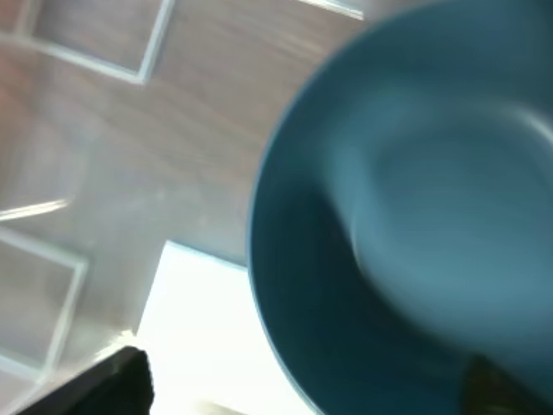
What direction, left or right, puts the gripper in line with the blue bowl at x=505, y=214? Going by the photo, right.
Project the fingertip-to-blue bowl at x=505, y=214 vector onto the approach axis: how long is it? Approximately 13.6 cm.
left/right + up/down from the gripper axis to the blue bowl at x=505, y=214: It's 10.0 cm to the right and 2.1 cm down in the gripper's frame.
